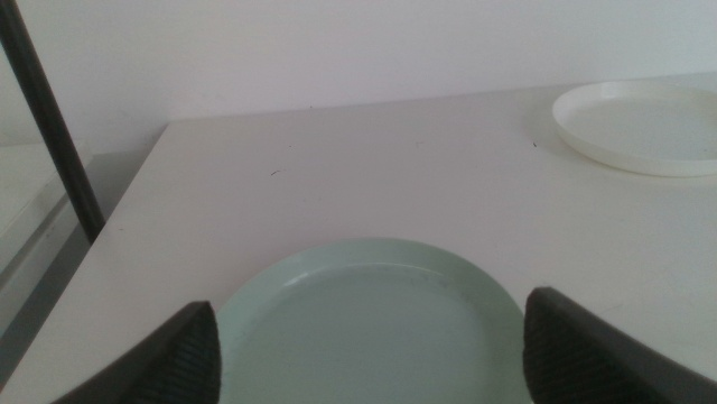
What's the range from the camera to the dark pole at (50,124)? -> 40 cm.
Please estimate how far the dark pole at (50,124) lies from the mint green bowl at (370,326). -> 30 cm.
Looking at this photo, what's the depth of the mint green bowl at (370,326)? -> 32 cm.
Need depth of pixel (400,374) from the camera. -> 29 cm.
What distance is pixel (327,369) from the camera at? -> 30 cm.
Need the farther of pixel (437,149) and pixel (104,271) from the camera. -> Pixel (437,149).
